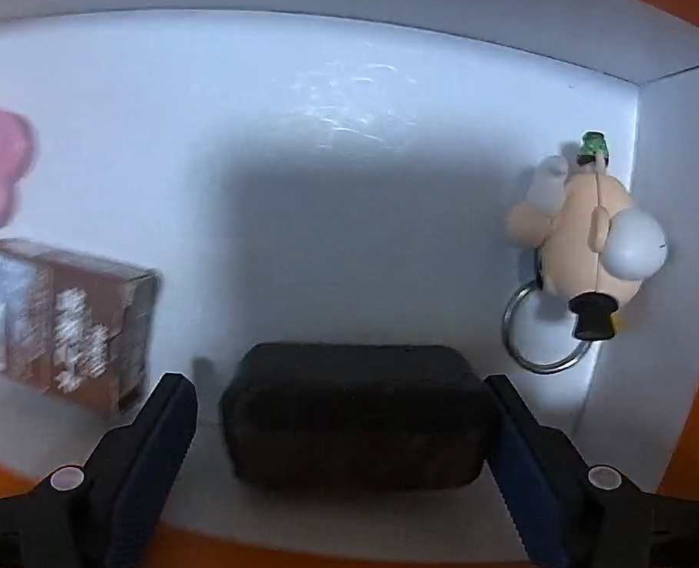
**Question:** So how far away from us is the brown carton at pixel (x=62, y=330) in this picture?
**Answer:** Roughly 0.111 metres.

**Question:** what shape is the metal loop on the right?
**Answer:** it's a round ring.

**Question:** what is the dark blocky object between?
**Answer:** it's between the two gripper fingers.

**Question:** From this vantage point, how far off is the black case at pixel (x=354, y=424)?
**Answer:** Roughly 0.099 metres.

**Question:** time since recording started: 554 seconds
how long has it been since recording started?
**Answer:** 554 seconds

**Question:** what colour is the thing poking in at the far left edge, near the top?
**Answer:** it's pink.

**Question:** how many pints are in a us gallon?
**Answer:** there are 8 pints in a us gallon.

